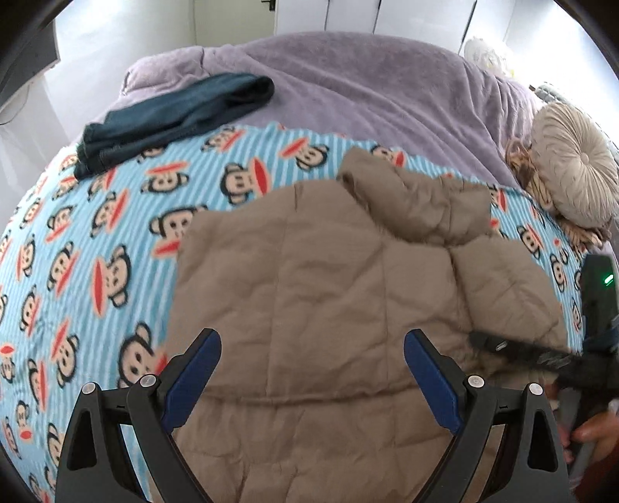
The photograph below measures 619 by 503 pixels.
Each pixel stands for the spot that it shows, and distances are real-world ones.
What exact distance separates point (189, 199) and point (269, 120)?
0.245 metres

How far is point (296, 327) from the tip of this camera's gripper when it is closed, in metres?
0.056

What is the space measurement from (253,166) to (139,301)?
233 millimetres

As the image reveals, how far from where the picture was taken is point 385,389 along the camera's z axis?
0.178 m

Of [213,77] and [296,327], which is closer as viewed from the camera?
[296,327]

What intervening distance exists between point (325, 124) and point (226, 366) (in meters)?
0.444

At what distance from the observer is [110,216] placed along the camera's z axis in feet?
0.802

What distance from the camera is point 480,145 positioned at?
1.499 feet

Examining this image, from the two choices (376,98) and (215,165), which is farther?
(376,98)

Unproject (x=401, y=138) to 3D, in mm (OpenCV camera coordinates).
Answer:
(192, -263, 429)

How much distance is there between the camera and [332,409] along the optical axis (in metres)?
0.167

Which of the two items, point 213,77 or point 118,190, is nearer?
point 118,190

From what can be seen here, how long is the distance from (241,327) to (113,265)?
195 millimetres

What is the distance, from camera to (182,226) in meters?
0.253

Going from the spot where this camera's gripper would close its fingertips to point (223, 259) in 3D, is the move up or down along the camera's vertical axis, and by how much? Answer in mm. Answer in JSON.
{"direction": "up", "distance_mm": 38}

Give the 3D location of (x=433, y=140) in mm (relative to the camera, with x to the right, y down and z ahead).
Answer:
(290, -291, 455)

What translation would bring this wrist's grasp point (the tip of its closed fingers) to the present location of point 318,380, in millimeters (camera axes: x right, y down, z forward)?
(6, 55, 36)

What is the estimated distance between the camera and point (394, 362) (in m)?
0.179

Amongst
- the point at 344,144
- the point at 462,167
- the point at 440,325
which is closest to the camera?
the point at 440,325

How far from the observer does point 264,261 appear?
0.201 meters

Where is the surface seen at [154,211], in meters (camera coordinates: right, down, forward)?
(-0.203, -0.068, 0.256)

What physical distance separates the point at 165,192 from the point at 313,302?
0.829 ft

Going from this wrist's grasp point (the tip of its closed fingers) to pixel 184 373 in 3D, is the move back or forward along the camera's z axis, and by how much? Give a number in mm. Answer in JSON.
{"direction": "back", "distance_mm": 60}

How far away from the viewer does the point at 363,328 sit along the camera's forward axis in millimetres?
184

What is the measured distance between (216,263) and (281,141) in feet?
0.839

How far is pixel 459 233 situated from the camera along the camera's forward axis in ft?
0.869

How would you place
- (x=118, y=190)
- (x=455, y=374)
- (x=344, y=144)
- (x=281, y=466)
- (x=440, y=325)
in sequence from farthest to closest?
(x=344, y=144) > (x=118, y=190) > (x=440, y=325) > (x=281, y=466) > (x=455, y=374)
